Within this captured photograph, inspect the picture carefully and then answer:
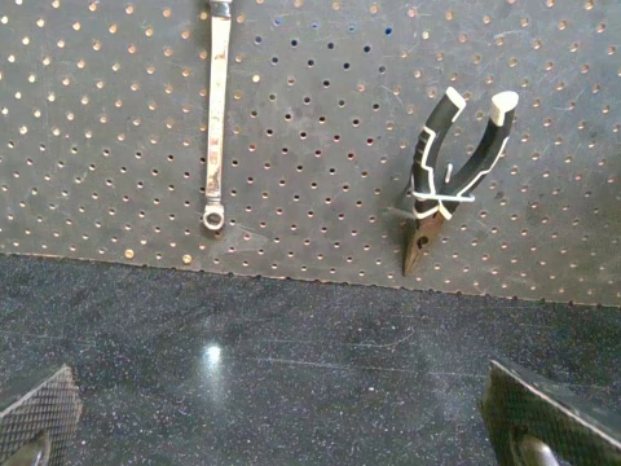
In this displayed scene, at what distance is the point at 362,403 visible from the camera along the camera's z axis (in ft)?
0.912

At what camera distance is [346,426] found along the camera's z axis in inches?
10.29

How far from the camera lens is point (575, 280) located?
15.44 inches

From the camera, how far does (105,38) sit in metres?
0.289

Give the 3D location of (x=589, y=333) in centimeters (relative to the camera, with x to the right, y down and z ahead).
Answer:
(23.2, 8.4, 37.4)

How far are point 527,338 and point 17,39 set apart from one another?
1.496ft

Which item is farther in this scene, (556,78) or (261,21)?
(556,78)

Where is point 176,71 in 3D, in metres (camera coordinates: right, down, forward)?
(-0.099, -0.119, 0.302)

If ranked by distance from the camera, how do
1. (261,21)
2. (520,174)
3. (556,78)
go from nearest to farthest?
(261,21) → (556,78) → (520,174)

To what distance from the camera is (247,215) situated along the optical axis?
0.356 m

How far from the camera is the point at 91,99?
1.007ft

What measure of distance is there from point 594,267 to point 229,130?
333 millimetres

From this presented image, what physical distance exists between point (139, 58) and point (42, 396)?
0.279 meters

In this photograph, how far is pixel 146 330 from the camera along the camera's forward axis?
0.306m

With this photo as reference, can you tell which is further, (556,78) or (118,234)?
(118,234)

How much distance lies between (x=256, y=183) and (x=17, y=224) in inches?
8.67

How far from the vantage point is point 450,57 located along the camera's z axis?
30.8 centimetres

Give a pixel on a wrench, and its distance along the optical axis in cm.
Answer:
[215, 118], 31.1 cm
